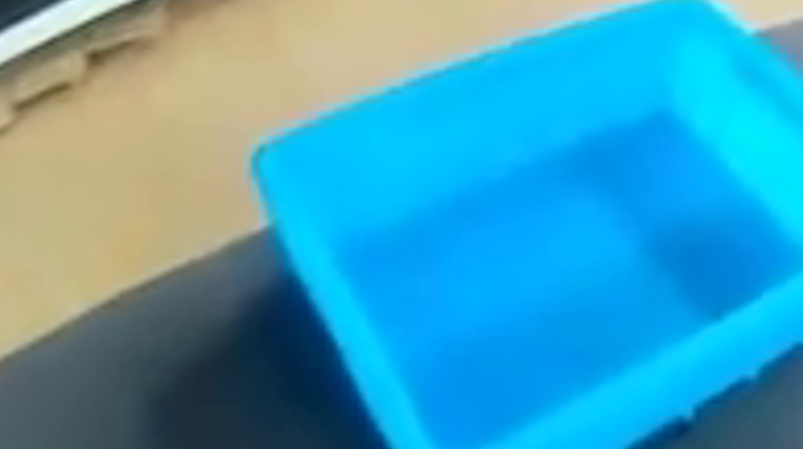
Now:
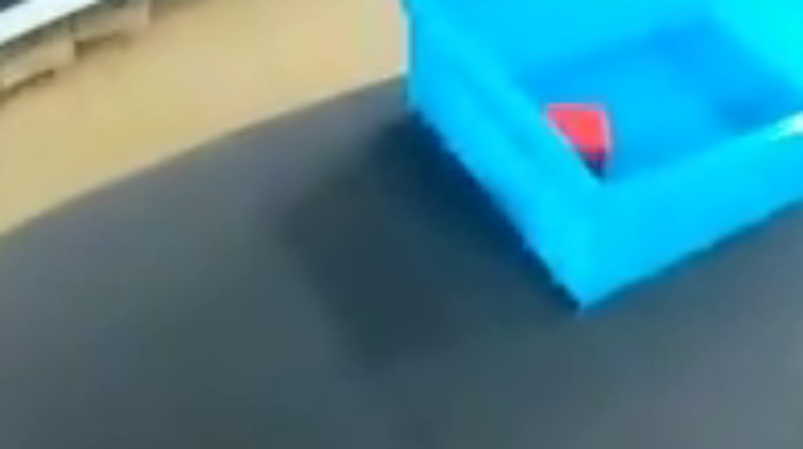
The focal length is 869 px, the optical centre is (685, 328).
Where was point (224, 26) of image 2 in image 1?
[239, 32]
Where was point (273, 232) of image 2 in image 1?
[148, 436]
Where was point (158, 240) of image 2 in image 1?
[39, 440]
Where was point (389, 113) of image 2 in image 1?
[277, 272]
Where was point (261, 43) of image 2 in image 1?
[276, 49]
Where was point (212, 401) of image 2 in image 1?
out of view
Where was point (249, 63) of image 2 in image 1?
[263, 72]
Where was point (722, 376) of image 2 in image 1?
out of view
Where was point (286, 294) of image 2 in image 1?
out of view
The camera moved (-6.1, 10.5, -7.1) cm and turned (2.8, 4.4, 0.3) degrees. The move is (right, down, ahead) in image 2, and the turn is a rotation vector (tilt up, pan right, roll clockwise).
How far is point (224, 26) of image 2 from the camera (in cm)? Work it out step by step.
Same point in image 1: (239, 32)
Lens distortion: too large to triangulate
Depth by eye: about 149.2 cm
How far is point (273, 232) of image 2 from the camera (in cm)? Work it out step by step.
Same point in image 1: (148, 436)
Lens distortion: too large to triangulate
Depth by eye: about 36.2 cm
